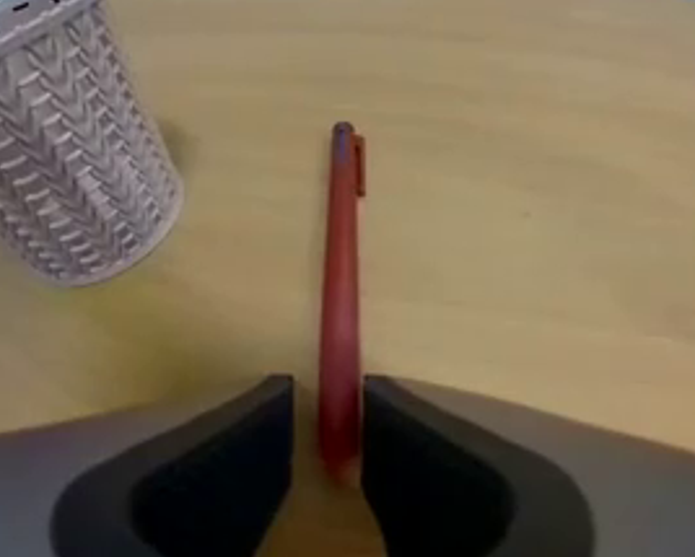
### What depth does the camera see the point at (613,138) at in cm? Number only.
18.1

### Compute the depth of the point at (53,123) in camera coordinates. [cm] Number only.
9.3

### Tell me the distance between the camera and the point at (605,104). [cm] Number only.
19.8

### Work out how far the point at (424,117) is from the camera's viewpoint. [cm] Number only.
19.5

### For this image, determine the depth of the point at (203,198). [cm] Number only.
17.0

